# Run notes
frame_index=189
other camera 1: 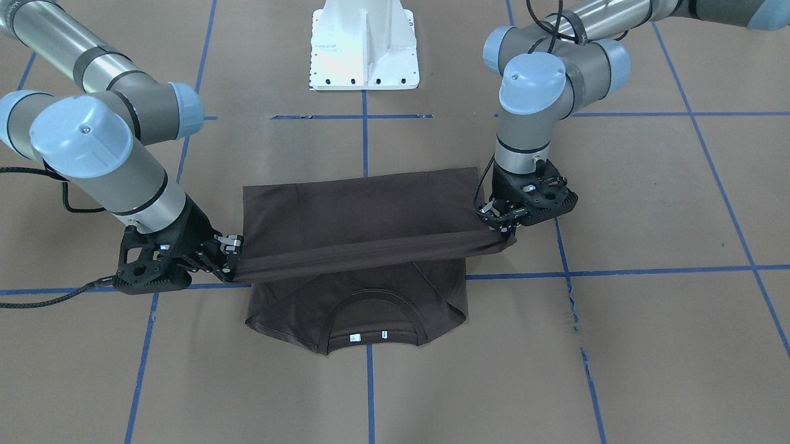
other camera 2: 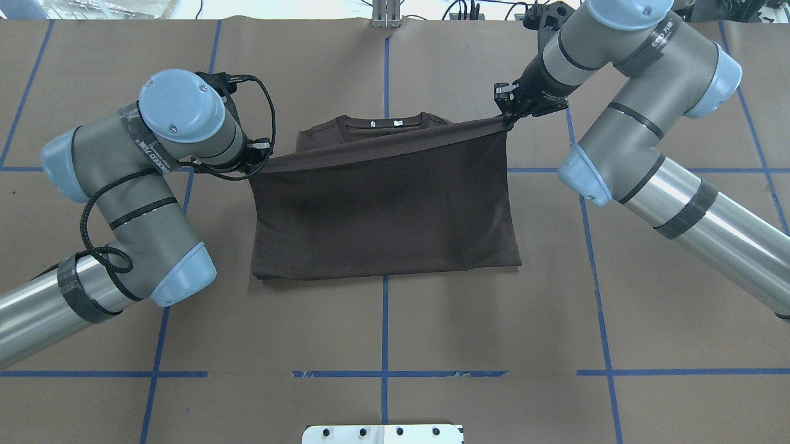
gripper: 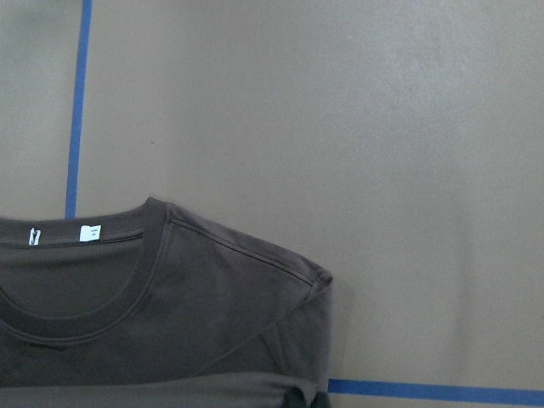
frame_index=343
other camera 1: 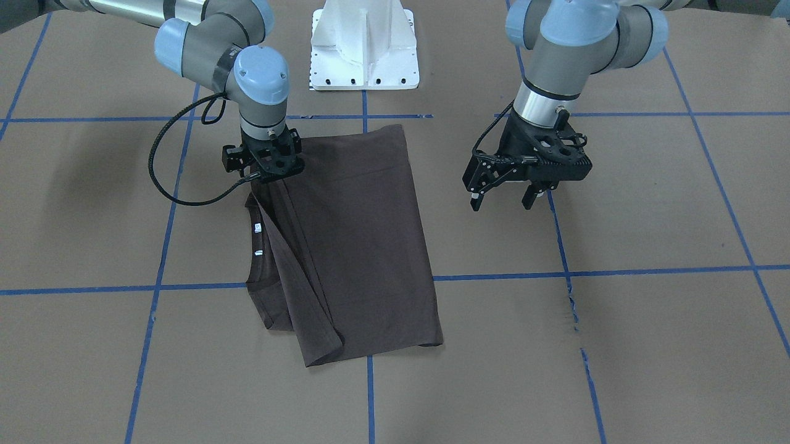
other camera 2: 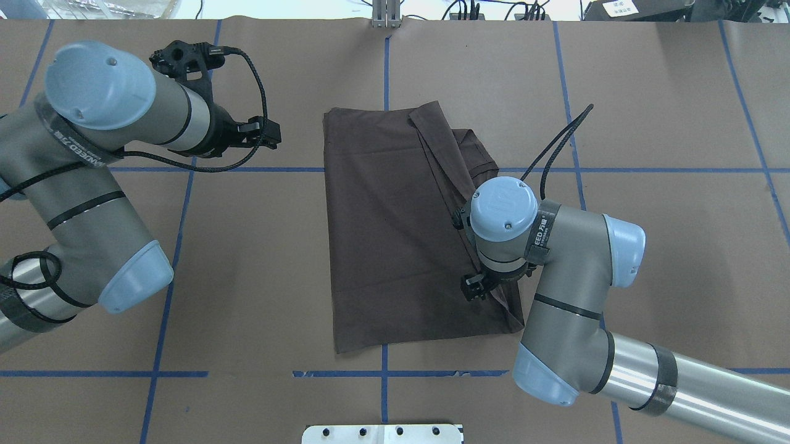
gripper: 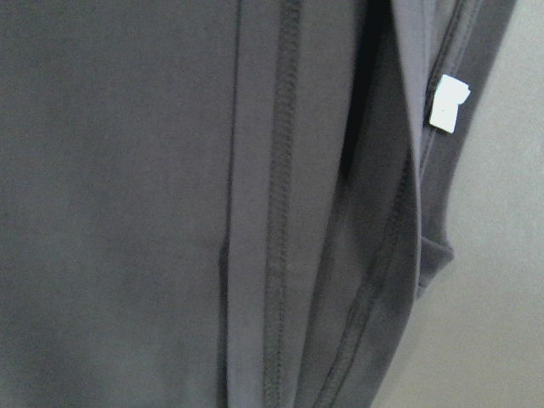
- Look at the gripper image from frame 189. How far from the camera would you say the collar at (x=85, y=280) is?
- 0.33 meters
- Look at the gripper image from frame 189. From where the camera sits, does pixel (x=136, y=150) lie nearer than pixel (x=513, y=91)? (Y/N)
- N
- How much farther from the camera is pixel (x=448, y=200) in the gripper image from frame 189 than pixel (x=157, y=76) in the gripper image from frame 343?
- 0.15 meters
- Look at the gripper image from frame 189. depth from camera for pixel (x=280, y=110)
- 0.32 meters
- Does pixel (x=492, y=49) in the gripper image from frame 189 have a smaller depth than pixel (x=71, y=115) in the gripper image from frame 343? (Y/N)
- N
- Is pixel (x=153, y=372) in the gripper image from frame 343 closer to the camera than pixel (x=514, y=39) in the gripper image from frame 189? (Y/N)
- Y
